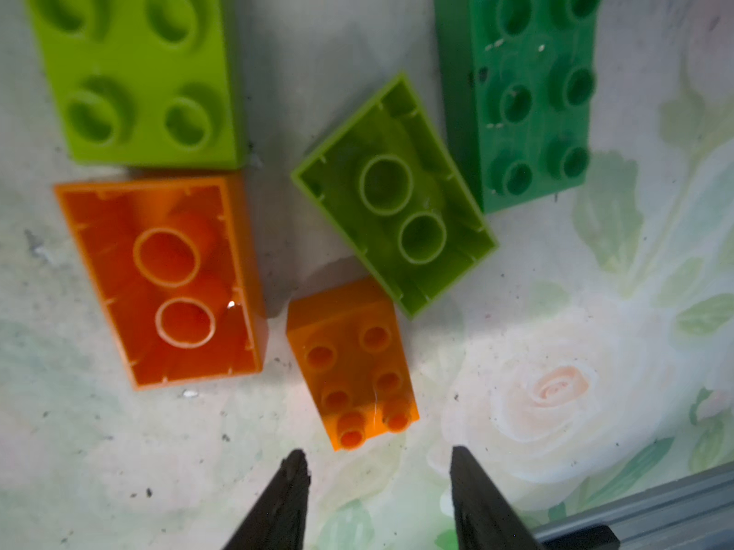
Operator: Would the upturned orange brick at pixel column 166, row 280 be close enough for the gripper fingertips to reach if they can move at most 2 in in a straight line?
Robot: no
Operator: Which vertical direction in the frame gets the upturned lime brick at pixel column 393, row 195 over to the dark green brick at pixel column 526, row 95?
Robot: up
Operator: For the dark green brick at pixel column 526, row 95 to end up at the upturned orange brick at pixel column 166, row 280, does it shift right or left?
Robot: left
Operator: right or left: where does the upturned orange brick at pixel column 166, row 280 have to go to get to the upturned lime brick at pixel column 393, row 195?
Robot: right
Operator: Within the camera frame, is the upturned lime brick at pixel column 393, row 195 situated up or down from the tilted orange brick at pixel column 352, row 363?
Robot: up
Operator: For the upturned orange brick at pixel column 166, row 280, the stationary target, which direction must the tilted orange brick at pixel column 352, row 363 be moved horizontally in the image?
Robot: left
